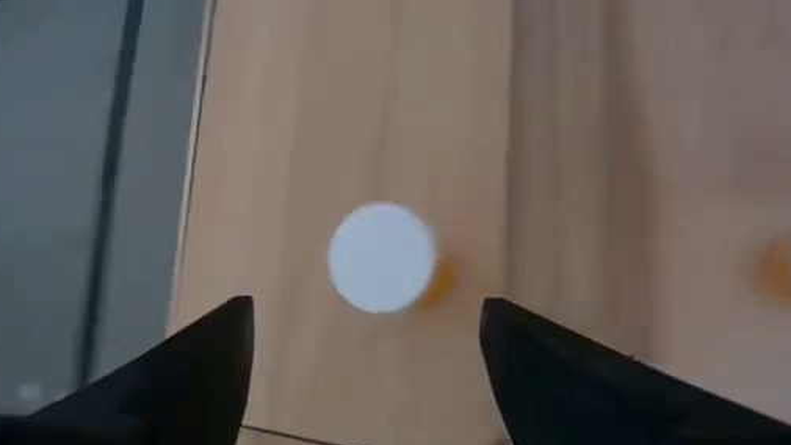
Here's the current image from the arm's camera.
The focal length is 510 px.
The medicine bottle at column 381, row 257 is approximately 4.7 cm in width.
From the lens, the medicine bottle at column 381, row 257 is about 20.7 cm away.
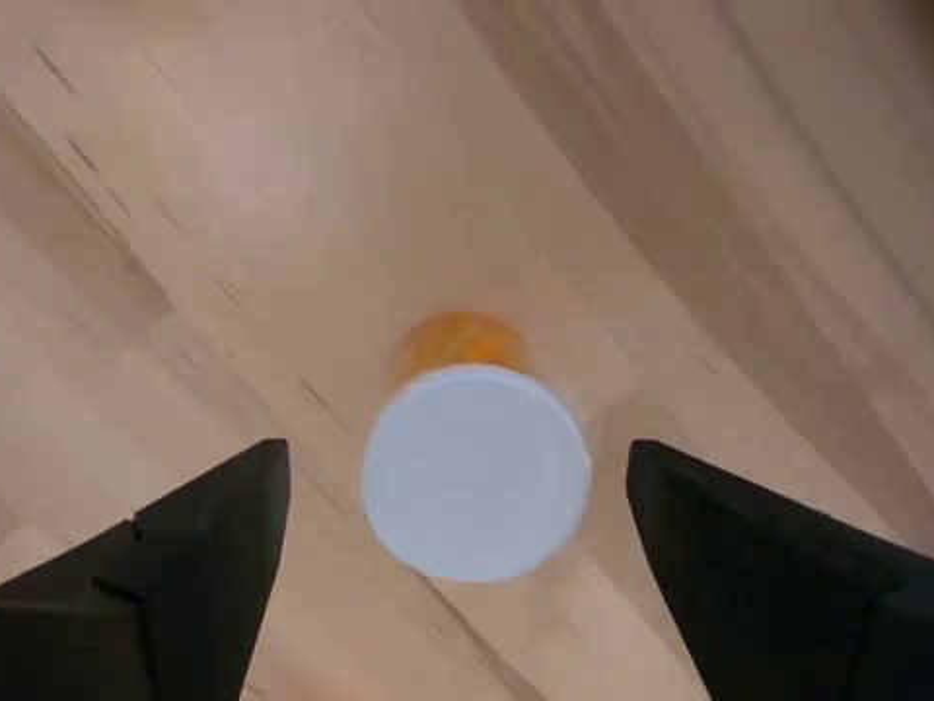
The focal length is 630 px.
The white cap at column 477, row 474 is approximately 4.5 cm in width.
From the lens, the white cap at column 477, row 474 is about 12.3 cm away.
